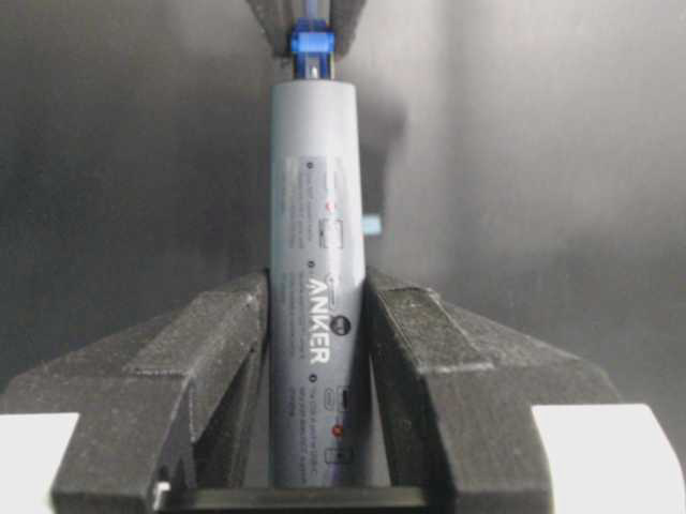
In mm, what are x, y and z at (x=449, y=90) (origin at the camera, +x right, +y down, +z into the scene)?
(34, -47, 196)

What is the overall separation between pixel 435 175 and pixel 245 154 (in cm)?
5.4

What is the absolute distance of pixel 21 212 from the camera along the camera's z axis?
0.189m

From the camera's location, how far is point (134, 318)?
7.38 inches

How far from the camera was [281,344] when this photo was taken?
0.470ft

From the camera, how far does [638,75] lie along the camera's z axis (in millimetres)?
199

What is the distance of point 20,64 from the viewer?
0.622 ft

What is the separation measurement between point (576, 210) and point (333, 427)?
10.4 centimetres

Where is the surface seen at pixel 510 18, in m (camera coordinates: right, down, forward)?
(0.053, -0.068, 0.199)

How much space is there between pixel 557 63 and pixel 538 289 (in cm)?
6.6

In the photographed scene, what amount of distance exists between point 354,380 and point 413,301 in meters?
0.030

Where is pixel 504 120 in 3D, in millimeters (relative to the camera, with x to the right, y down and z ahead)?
(50, -38, 197)

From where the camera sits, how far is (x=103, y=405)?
0.079 m

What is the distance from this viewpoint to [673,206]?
19.9cm

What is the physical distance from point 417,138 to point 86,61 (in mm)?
96

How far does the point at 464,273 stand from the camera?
196 mm

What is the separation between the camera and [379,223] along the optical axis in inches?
7.63
